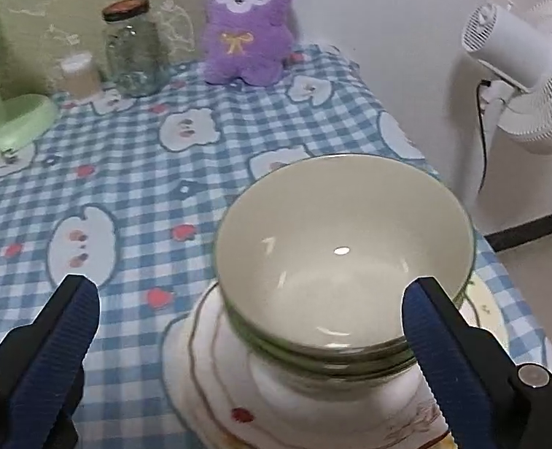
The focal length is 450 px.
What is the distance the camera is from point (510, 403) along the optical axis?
2.84 inches

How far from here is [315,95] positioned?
577 mm

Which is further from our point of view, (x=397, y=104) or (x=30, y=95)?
(x=397, y=104)

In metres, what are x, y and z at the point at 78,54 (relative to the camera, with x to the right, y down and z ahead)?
(-0.313, -0.263, 0.625)

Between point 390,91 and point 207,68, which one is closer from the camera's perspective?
point 207,68

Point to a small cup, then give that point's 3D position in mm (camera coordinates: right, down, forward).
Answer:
(79, 77), at (-302, -220, 614)

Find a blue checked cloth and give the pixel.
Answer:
(109,172)

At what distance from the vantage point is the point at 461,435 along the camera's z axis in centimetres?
8.1

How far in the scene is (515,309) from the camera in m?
0.318

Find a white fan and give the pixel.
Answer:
(544, 69)

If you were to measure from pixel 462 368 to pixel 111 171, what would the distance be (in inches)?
18.99

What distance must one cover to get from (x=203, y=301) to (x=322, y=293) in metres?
0.093

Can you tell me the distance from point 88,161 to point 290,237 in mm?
372

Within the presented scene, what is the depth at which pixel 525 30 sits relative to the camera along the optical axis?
589mm

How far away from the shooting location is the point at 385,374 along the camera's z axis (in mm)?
186

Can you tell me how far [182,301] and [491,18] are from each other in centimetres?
60.4

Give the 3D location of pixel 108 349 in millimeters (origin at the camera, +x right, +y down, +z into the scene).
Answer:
(-129, 101, 327)

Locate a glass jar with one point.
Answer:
(133, 59)

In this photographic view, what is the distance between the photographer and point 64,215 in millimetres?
449

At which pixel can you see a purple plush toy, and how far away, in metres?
[245,17], 0.578 metres

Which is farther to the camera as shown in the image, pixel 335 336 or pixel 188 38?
pixel 188 38

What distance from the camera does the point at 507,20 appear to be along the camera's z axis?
0.582 m
